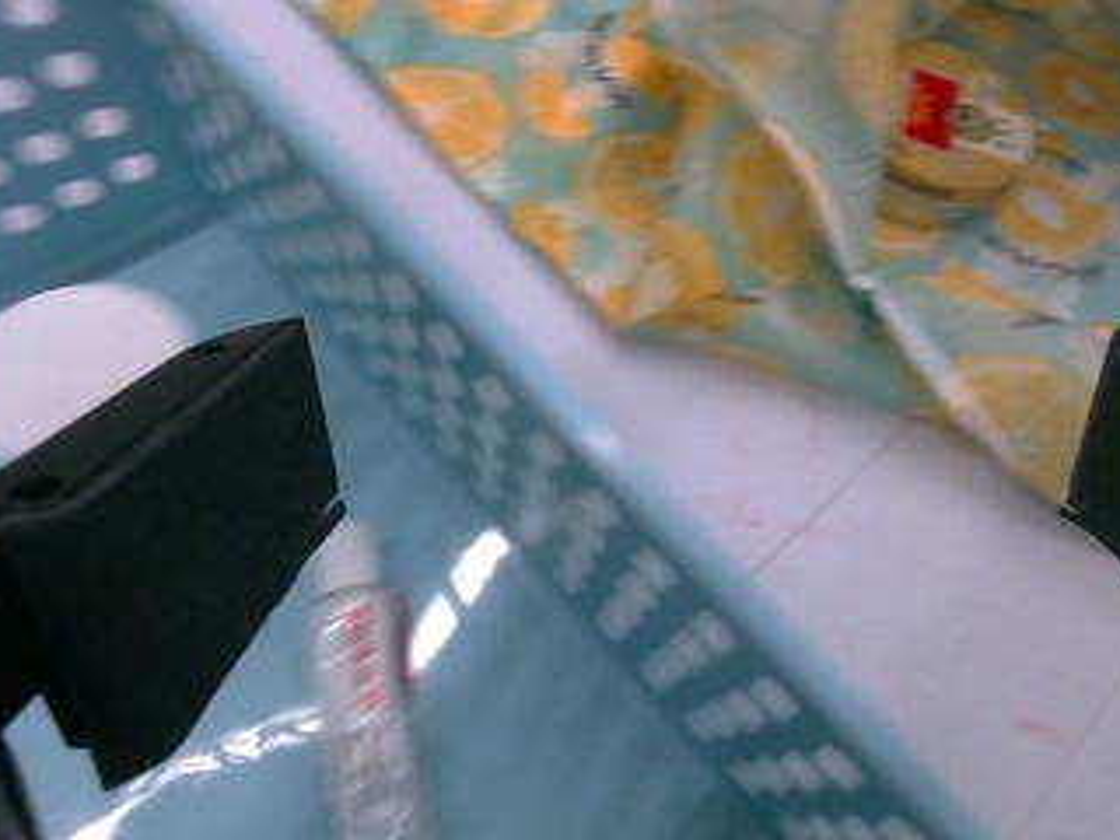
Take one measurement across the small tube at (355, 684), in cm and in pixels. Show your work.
True size ≈ 1.8 cm
Opposite edges: (319, 689), (405, 678)
Size in the image = √((405 - 319)² + (689 - 678)²) = 87 px
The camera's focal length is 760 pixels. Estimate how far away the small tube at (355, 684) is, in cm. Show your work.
Distance = focal length × true size / size in the image = 760 × 1.8 / 87 = 15.7 cm
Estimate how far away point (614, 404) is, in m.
0.227
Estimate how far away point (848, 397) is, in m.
0.240
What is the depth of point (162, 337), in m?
0.152
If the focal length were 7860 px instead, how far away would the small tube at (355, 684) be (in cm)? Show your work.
Distance = focal length × true size / size in the image = 7860 × 1.8 / 87 = 162.6 cm
